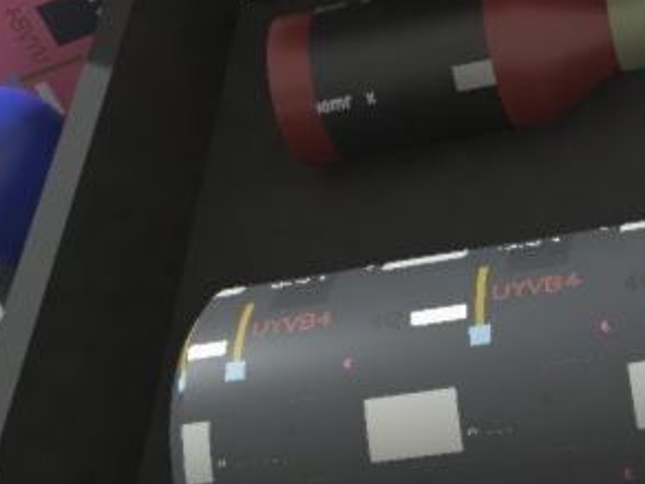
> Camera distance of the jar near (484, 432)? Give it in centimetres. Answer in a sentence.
That's 32 cm.
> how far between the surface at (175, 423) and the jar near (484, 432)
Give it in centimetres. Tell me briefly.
~8 cm
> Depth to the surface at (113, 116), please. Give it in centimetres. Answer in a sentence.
The camera is 47 cm from the surface at (113, 116).
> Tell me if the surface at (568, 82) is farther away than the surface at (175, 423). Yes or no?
yes
